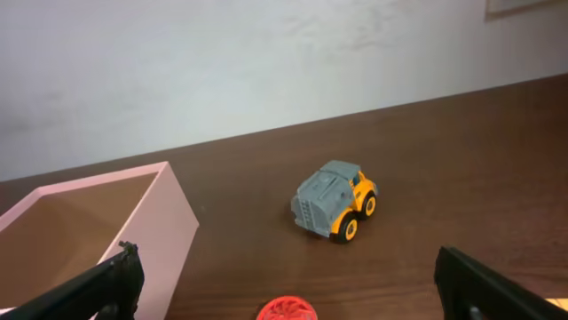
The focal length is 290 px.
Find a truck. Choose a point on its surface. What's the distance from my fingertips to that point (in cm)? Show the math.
Where the fingertips would meet: pixel (280, 264), depth: about 9.5 cm
Truck: pixel (334, 200), depth: about 28.4 cm
Ahead = object depth - fingertip depth = 28.4 - 9.5 = 18.9 cm
Right of the fingertips: about 5.2 cm
Down from the fingertips: about 0.6 cm
Total distance = sqrt(ahead^2 + right^2 + down^2) = sqrt(18.9^2 + 5.2^2 + 0.6^2) = 19.6 cm
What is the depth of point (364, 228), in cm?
32.5
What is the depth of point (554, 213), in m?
0.284
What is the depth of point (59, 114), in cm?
64.1
